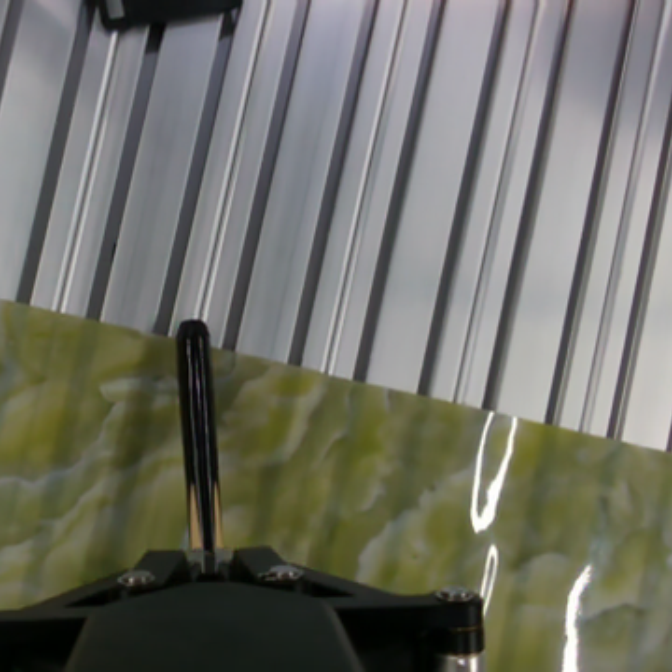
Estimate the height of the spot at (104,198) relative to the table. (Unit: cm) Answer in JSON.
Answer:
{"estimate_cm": 0.0}
